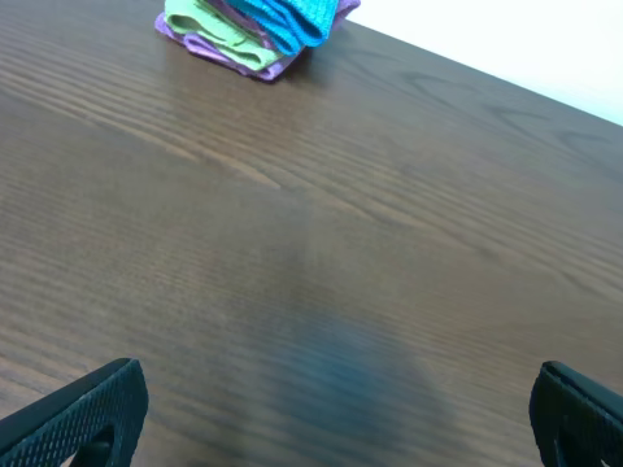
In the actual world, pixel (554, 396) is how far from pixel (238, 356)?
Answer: 17.1 cm
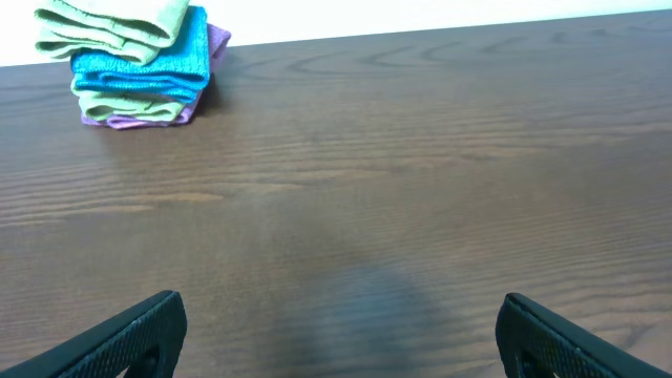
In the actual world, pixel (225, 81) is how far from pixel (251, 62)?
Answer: 6.5 cm
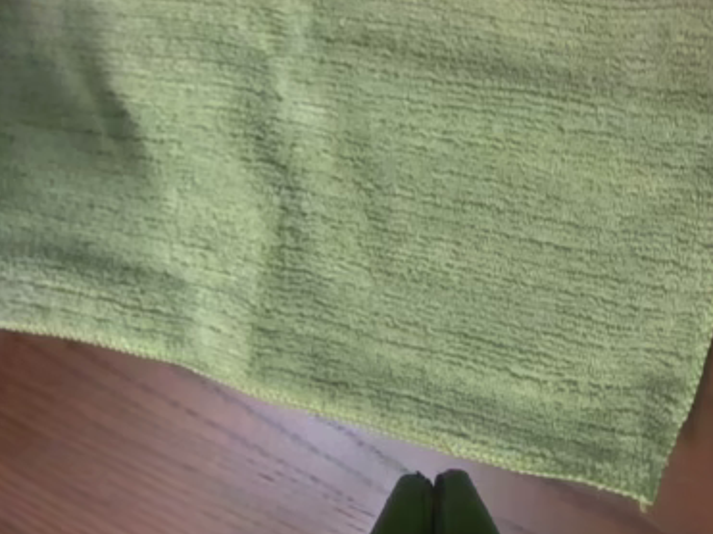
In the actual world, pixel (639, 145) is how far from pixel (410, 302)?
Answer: 9.1 cm
